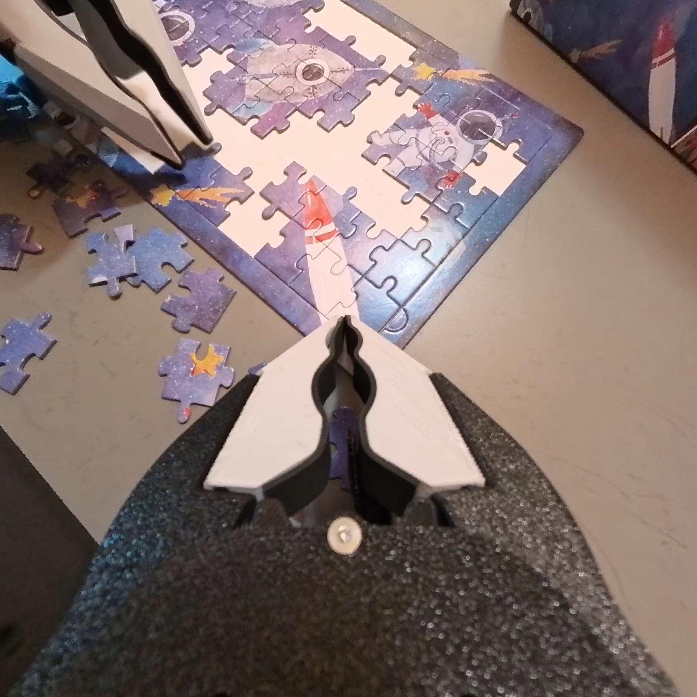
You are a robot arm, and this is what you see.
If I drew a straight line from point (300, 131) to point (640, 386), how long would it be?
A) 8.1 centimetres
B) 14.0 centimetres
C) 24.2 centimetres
C
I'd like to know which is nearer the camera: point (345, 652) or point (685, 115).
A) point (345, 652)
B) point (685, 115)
A
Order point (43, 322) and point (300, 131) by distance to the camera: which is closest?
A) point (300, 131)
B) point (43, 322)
B
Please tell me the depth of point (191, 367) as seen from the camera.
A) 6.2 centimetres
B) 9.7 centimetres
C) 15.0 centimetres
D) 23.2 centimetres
C
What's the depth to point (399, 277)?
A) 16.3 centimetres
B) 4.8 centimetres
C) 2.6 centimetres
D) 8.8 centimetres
A
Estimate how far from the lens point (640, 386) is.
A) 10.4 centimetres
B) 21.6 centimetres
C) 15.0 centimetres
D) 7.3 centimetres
C
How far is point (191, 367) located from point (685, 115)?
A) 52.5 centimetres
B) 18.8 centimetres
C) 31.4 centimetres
C
